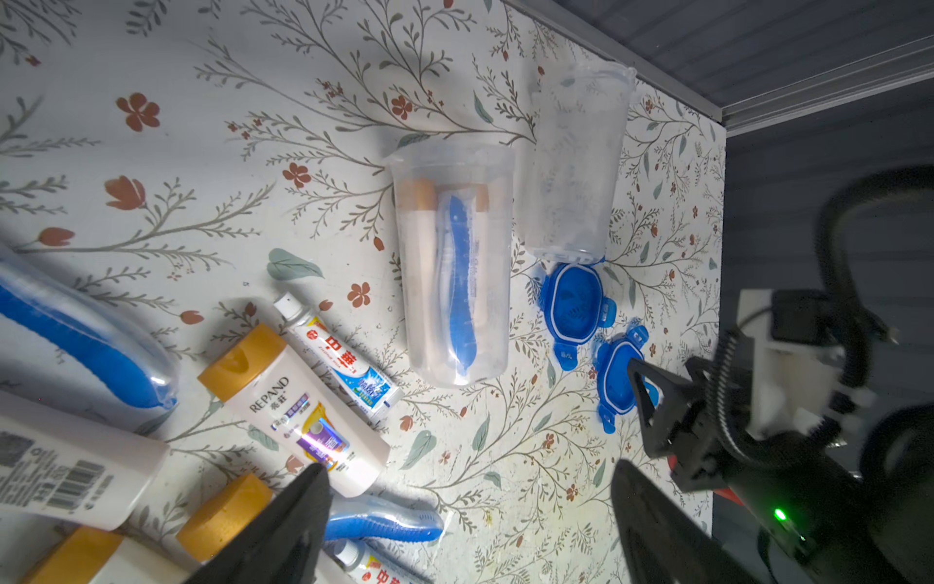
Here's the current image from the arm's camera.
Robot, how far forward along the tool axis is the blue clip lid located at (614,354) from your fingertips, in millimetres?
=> 252 mm
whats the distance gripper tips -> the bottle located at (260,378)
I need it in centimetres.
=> 14.0 cm
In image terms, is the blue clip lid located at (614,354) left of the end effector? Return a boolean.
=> False
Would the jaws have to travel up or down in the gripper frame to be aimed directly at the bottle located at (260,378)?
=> Down
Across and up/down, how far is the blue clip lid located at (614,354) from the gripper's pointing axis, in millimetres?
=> 177 mm to the right, 148 mm down
